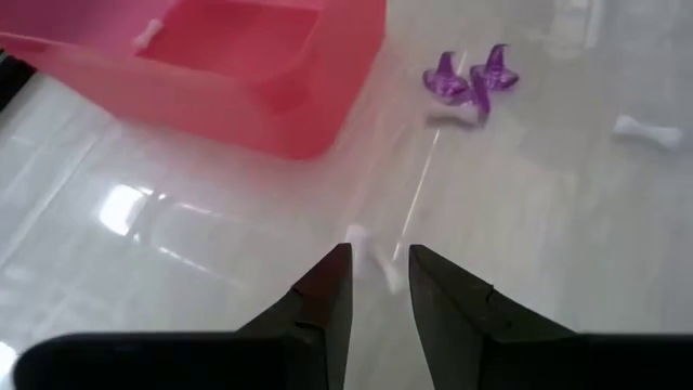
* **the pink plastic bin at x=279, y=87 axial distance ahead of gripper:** 0.032 metres
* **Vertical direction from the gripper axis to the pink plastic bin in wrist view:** up
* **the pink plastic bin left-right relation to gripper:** left
